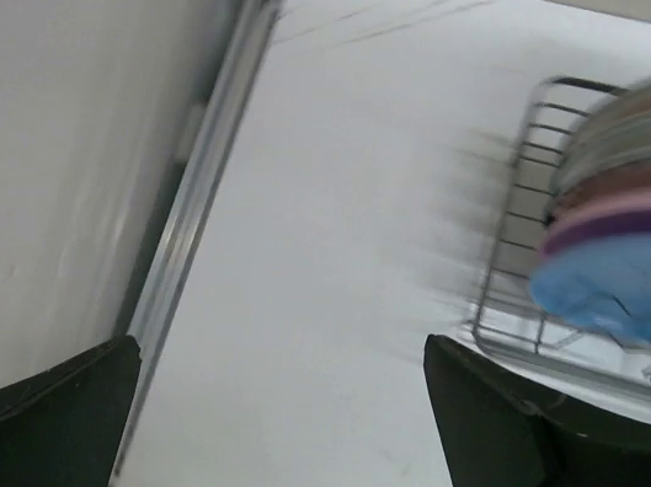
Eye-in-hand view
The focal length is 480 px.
Q1. Which way does the dish rack at (512,331) need to move, left or right, to be horizontally centred in the photo?
A1. left

Q2. With the wrist camera held in place, toward which side should the blue plate at (619,285) be moved to centre it horizontally in the image?
A2. left

